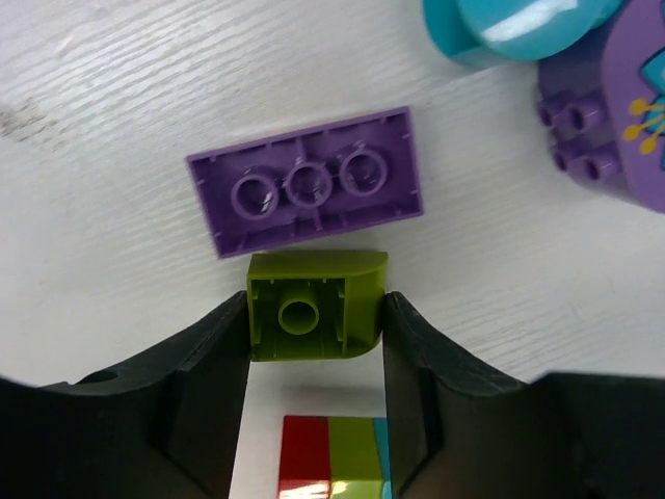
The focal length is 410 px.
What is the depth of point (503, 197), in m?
0.141
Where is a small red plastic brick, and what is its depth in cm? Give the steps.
Pixel: (306, 449)
Edges: (281, 457), (330, 459)
Size in pixels = √((330 − 281)² + (459 − 457)²) = 49 px
Actual size ≈ 1.8 cm
Distance from the camera = focal length × actual size / size in pixels = 410 × 1.8 / 49 = 15.1 cm
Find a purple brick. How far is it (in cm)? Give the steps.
Pixel: (338, 177)
Edges: (203, 207), (416, 160)
Size in pixels = √((416 − 203)² + (207 − 160)²) = 218 px
Actual size ≈ 6.2 cm
Distance from the camera = focal length × actual size / size in pixels = 410 × 6.2 / 218 = 11.7 cm
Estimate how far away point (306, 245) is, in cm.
14.4
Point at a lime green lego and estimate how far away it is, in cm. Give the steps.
Pixel: (315, 300)
Edges: (248, 306), (380, 306)
Size in pixels = 380 − 248 = 132 px
Actual size ≈ 4.3 cm
Distance from the camera = focal length × actual size / size in pixels = 410 × 4.3 / 132 = 13.4 cm
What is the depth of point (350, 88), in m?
0.127
